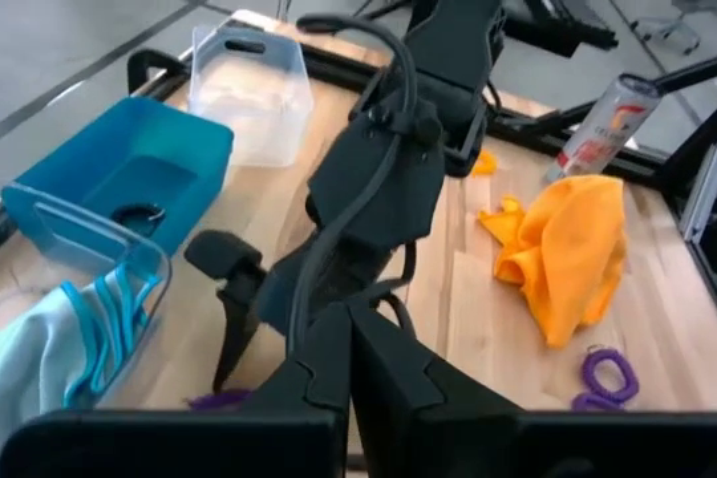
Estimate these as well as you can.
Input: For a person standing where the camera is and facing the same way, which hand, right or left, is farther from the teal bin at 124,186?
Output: right
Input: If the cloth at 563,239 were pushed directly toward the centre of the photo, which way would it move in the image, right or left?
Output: left
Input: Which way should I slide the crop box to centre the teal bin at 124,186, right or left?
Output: left
